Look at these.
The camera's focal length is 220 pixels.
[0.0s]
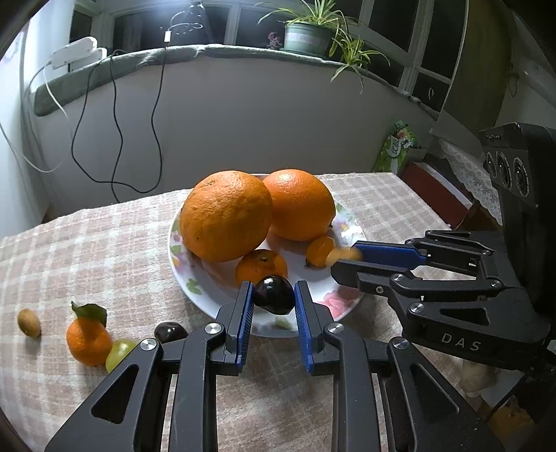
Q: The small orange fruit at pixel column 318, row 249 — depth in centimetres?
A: 18.6
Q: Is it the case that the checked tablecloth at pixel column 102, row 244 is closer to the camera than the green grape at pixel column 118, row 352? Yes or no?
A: No.
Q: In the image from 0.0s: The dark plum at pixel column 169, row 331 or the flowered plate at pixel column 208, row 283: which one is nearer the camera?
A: dark plum
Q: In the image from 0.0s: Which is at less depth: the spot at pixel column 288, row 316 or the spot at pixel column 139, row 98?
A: spot at pixel column 288, row 316
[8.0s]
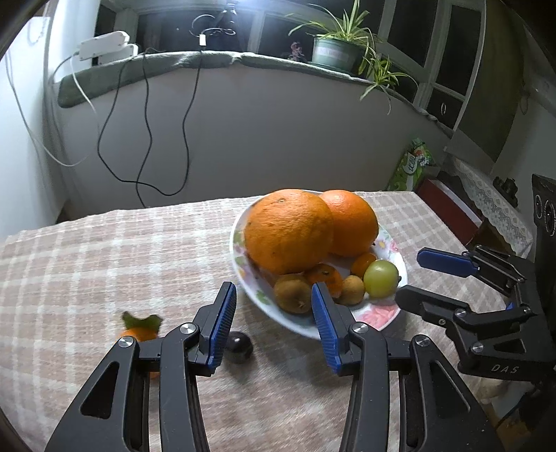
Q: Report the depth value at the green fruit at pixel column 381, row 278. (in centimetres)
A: 16.5
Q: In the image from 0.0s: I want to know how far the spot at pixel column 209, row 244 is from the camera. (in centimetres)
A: 13.2
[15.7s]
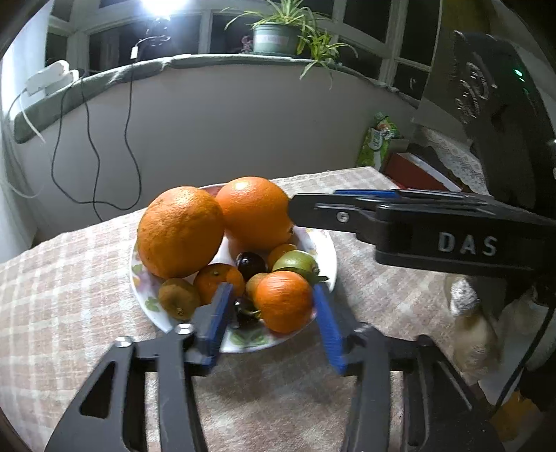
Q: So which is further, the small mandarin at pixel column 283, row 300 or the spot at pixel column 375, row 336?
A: small mandarin at pixel column 283, row 300
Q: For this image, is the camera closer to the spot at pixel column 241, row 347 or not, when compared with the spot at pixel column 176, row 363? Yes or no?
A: No.
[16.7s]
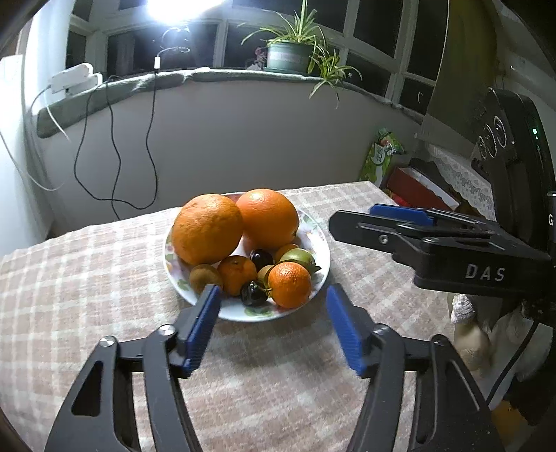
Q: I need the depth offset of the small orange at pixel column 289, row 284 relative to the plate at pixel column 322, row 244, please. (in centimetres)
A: -7.6
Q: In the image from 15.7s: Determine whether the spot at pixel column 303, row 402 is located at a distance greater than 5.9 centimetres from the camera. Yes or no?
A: Yes.
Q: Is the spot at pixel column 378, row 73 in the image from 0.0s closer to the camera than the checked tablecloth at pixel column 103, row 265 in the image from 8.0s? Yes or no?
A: No.
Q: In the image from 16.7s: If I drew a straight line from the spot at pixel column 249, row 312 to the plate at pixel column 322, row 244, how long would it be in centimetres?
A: 11.2
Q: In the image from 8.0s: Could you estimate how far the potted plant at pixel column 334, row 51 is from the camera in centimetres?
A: 44.9
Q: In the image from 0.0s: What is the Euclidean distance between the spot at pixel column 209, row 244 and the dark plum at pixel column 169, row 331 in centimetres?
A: 6.6
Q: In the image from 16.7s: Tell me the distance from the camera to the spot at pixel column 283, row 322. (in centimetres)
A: 19.3
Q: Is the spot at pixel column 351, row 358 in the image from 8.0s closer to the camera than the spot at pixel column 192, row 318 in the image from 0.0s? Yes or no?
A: Yes.
